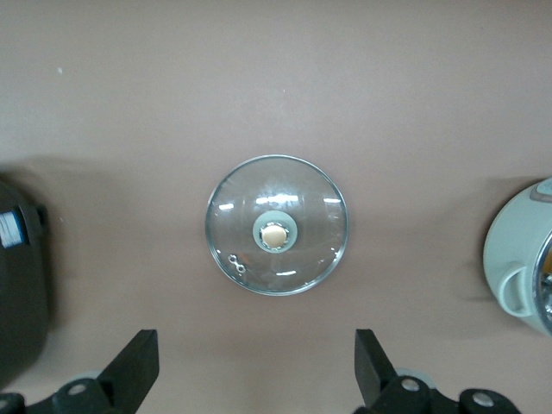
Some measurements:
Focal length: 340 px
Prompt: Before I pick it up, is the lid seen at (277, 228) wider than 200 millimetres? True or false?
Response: true

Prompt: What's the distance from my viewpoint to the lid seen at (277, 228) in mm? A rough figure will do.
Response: 552

